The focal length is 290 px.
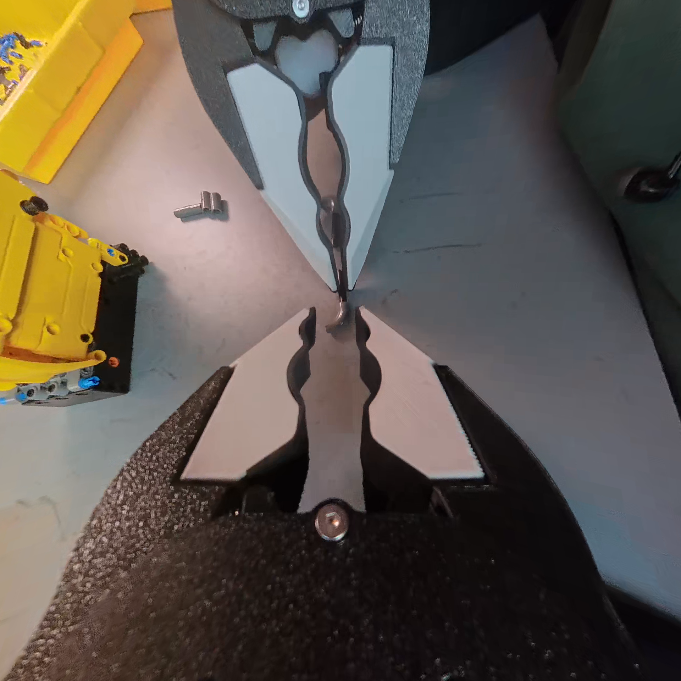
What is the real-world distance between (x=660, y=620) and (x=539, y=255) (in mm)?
158

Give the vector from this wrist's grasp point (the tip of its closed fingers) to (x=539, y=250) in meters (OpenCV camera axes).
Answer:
(0.108, -0.034, 0.002)

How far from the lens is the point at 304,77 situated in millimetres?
128

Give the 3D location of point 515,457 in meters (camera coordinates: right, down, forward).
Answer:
(0.041, 0.028, 0.068)

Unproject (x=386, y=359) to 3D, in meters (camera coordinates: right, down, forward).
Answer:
(0.016, 0.007, 0.100)

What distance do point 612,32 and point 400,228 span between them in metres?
0.115

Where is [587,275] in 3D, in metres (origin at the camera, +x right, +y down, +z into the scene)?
(0.126, -0.033, 0.146)

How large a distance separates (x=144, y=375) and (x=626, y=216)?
27.7 cm

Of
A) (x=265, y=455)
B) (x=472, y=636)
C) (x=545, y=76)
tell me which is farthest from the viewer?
(x=545, y=76)

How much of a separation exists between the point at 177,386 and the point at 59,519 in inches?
4.32

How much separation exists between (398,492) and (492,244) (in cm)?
14.7

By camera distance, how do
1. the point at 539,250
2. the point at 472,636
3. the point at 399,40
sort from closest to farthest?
the point at 472,636, the point at 399,40, the point at 539,250

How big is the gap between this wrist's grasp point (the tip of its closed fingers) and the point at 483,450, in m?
0.099

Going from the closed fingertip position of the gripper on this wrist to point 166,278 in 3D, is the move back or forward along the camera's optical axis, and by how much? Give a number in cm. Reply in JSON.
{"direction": "forward", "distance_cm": 6.2}

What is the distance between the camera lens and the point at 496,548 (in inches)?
1.92

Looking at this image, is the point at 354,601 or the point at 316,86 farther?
the point at 316,86

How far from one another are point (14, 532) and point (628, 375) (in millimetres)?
365

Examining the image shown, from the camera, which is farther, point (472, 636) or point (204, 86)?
point (204, 86)

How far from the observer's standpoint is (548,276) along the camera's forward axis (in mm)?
150

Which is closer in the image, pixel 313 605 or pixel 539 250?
pixel 313 605

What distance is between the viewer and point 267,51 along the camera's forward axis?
0.108 metres

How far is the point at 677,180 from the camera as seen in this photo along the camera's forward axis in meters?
0.104

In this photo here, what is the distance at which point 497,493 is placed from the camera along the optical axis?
0.061 metres

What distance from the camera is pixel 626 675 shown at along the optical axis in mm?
39

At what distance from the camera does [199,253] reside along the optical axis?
0.699 ft

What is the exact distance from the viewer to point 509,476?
0.064m

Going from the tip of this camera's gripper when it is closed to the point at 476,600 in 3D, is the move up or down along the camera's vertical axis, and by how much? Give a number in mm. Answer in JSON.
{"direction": "down", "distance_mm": 54}
